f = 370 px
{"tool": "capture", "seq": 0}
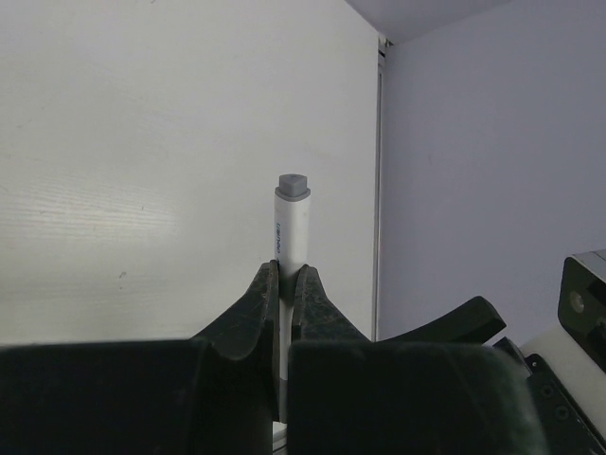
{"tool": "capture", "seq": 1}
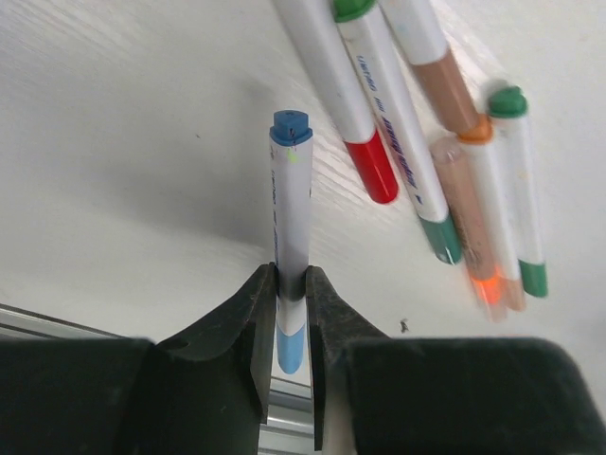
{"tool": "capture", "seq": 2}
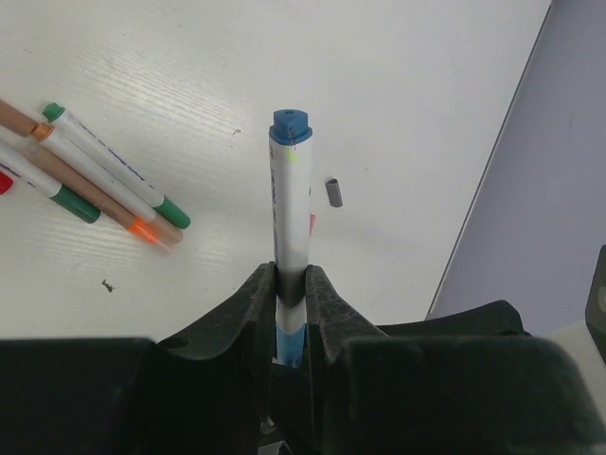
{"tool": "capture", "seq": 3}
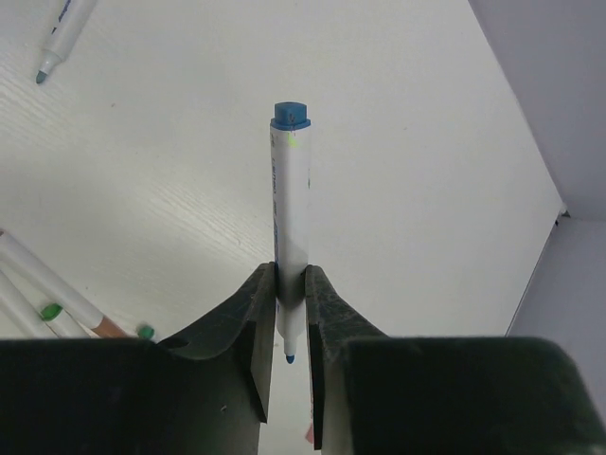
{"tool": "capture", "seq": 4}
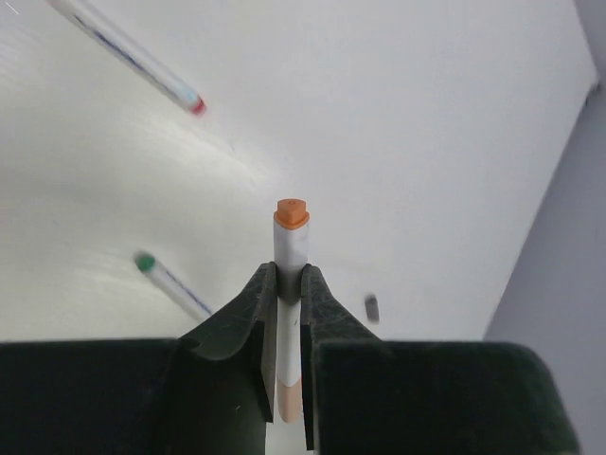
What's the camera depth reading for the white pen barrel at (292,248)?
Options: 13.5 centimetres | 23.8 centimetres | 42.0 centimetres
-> 13.5 centimetres
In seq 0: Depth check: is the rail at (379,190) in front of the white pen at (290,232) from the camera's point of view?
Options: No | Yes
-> No
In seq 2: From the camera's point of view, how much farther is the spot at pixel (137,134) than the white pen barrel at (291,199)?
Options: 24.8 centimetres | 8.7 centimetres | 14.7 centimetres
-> 14.7 centimetres
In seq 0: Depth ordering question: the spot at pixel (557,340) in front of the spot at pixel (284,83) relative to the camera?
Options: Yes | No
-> Yes
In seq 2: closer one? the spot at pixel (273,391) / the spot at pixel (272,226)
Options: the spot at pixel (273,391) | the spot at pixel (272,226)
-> the spot at pixel (273,391)
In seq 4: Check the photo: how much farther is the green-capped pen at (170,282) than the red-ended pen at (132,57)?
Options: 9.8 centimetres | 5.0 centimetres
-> 5.0 centimetres
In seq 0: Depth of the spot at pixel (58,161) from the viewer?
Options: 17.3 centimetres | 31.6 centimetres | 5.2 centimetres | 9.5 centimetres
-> 31.6 centimetres
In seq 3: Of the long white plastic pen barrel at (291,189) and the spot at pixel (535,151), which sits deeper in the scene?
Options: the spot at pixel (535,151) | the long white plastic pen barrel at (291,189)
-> the spot at pixel (535,151)
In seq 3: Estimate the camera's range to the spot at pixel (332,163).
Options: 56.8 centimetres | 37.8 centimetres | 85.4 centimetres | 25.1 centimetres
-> 37.8 centimetres
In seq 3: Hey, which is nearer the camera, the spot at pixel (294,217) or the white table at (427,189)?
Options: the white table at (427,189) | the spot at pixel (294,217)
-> the spot at pixel (294,217)
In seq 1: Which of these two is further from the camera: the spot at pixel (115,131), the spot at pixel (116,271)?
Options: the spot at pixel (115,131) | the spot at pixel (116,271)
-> the spot at pixel (116,271)
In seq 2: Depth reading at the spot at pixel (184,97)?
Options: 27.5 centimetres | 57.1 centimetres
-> 27.5 centimetres
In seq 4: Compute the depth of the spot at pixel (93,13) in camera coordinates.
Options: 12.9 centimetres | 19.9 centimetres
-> 19.9 centimetres
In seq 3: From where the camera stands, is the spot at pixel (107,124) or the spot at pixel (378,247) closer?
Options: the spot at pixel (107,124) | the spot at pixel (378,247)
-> the spot at pixel (107,124)
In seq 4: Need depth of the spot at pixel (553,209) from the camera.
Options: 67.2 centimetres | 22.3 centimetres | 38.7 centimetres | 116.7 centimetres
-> 67.2 centimetres
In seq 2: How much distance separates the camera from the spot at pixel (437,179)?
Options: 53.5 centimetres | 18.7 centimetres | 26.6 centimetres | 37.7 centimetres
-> 53.5 centimetres
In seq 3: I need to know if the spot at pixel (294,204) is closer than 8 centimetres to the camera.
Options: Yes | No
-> No
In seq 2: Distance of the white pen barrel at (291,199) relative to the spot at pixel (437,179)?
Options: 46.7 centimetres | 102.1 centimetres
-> 46.7 centimetres
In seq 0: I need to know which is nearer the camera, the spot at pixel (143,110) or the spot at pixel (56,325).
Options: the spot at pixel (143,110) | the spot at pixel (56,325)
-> the spot at pixel (56,325)
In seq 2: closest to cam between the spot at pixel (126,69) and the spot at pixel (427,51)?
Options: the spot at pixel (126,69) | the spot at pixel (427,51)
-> the spot at pixel (126,69)
